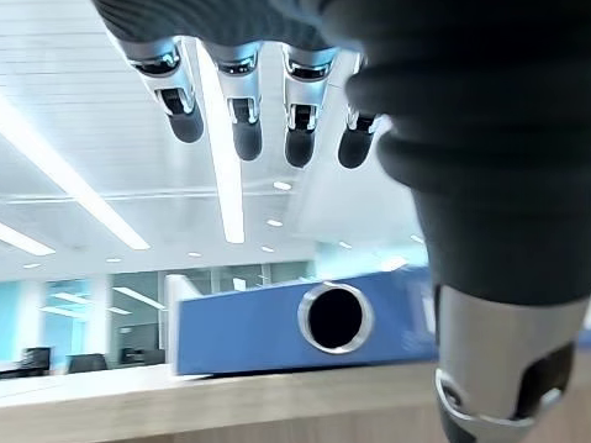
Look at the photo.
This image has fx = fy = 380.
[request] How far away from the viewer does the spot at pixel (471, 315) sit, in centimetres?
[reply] 6.5 cm
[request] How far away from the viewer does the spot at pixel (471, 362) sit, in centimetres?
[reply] 6.9 cm
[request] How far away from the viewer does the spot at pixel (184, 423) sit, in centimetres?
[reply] 14.9 cm
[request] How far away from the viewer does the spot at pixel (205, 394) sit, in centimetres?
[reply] 15.3 cm
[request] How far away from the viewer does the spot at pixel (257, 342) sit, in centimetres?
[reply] 17.1 cm
